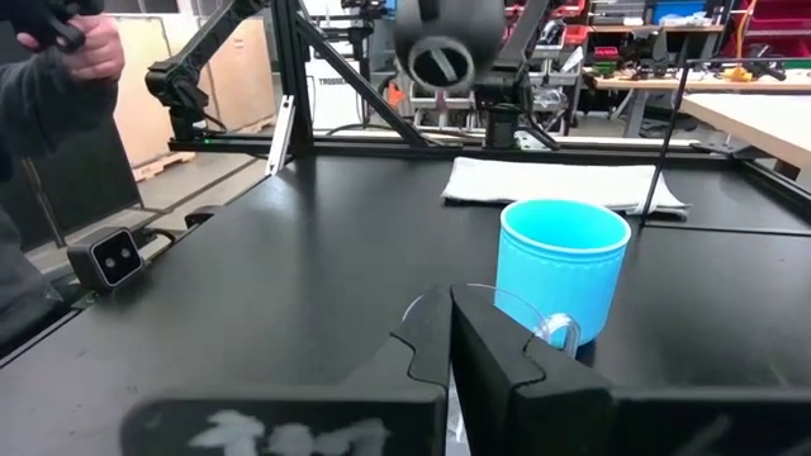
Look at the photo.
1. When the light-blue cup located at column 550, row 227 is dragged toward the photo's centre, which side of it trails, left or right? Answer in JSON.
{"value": "right"}
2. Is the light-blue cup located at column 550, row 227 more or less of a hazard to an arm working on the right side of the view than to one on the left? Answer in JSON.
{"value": "more"}
